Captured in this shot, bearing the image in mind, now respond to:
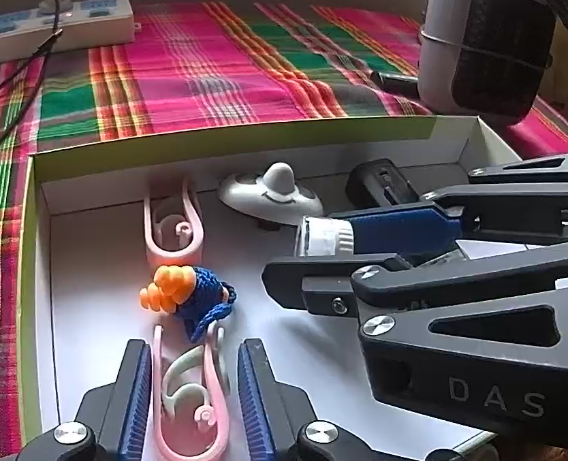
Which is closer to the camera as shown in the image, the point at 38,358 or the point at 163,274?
the point at 38,358

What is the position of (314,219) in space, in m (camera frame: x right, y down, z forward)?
(0.011, -0.004, 0.153)

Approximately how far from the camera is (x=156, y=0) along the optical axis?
1.441ft

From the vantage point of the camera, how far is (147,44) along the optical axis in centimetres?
31.5

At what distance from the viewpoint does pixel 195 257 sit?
0.146 metres

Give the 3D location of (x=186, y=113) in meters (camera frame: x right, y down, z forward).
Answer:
(-0.056, -0.071, 0.239)

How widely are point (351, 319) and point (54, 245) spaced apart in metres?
0.123

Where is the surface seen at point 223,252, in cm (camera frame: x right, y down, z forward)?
(-2.4, 0.9, 16.8)

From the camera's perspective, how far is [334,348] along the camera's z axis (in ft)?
0.484

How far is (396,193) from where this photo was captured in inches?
7.23

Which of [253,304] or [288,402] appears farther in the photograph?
[253,304]

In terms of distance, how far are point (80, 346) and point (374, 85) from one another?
29.0 centimetres

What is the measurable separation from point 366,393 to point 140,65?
0.267 meters

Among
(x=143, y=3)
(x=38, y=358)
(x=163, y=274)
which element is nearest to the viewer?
(x=38, y=358)

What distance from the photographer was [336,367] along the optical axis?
142 millimetres

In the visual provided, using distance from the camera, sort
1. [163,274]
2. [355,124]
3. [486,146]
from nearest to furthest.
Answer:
[163,274] → [355,124] → [486,146]

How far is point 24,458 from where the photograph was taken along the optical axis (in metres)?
0.059

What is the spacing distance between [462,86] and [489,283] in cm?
23.9

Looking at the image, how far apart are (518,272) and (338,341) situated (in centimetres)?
8.1

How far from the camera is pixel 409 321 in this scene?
0.267 feet

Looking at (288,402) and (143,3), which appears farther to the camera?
(143,3)

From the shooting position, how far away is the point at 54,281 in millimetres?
142

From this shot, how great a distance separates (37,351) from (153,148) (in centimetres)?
9.3
